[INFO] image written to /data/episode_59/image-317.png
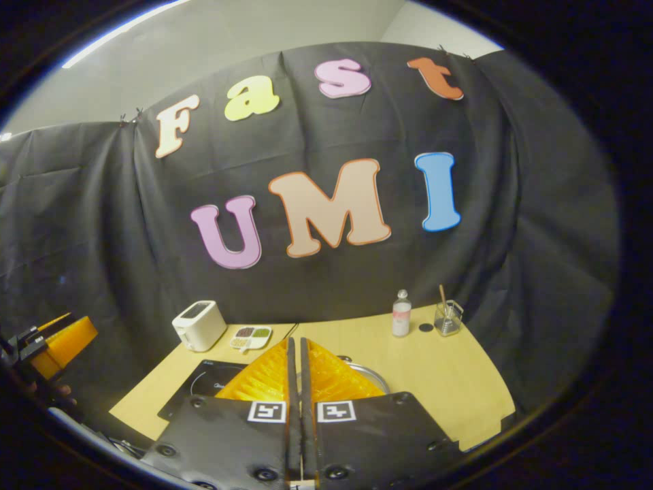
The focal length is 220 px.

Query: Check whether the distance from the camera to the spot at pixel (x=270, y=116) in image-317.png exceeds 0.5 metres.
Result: Yes.
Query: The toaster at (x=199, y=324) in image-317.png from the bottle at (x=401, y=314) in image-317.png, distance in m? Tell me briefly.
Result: It comes to 0.704 metres.
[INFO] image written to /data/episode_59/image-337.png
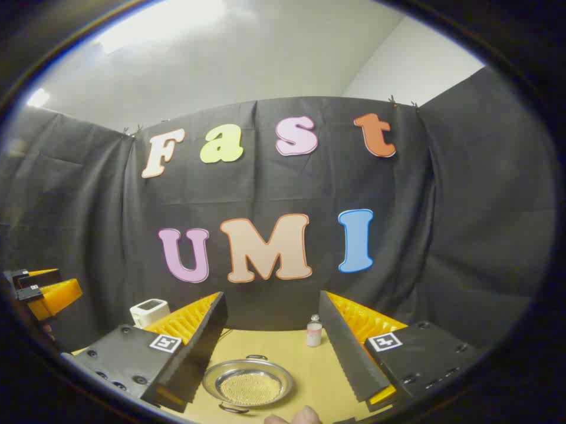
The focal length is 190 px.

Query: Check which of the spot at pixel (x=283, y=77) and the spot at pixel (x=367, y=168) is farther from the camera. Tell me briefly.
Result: Probably the spot at pixel (x=283, y=77).
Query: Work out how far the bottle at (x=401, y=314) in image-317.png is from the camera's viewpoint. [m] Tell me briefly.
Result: Maybe 0.653 metres.
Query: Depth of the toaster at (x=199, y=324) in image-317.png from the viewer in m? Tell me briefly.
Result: Around 0.637 metres.
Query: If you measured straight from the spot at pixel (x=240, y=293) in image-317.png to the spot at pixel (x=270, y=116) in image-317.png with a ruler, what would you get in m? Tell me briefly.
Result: That's roughly 0.787 metres.
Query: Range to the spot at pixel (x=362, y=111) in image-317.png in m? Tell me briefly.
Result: Maybe 0.629 metres.
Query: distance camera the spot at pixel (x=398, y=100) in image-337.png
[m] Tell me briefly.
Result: Looks like 0.974 metres.
